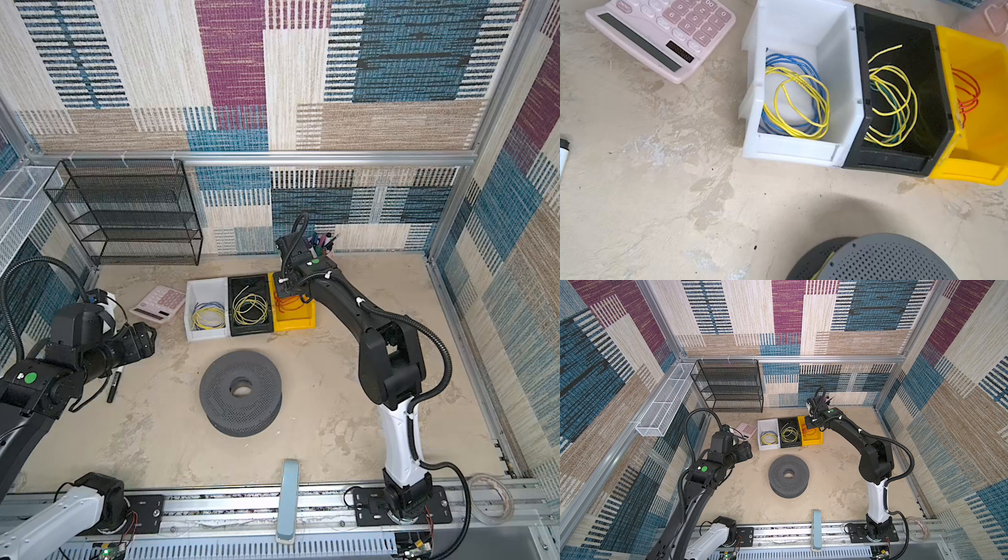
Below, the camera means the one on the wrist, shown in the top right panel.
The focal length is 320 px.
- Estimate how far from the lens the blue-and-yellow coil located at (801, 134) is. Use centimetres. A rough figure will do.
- around 37 centimeters
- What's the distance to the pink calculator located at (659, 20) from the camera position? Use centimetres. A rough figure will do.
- around 36 centimeters
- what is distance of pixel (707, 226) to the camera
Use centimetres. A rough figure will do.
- around 33 centimeters
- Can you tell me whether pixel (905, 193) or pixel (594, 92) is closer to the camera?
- pixel (594, 92)
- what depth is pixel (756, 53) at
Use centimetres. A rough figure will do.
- around 33 centimeters
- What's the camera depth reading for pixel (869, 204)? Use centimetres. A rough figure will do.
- around 42 centimeters
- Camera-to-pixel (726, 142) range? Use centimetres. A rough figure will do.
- around 37 centimeters
